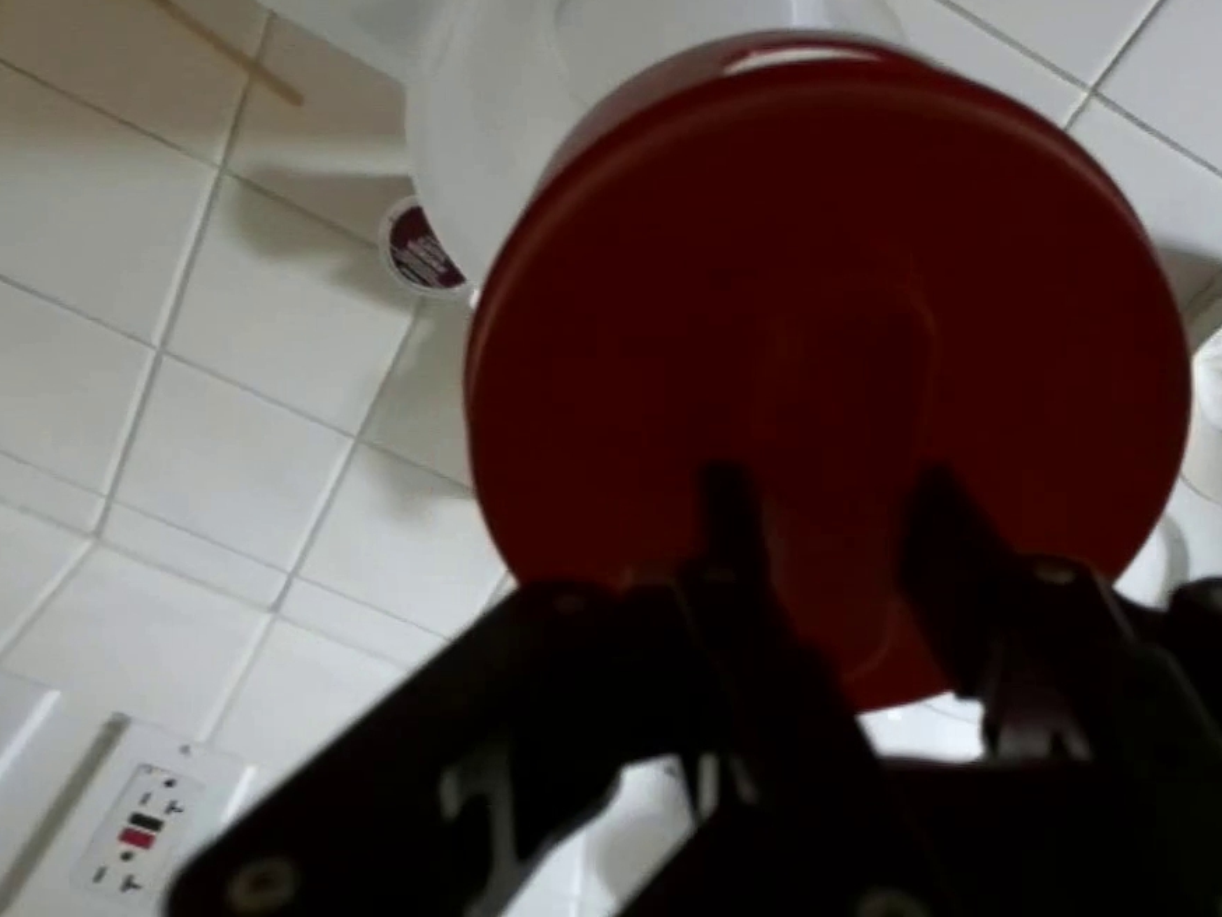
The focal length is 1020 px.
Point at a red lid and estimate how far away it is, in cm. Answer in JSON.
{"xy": [825, 285], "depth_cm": 14.7}
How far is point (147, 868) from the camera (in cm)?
48.3
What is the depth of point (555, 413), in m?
0.160
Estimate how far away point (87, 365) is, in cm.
55.4
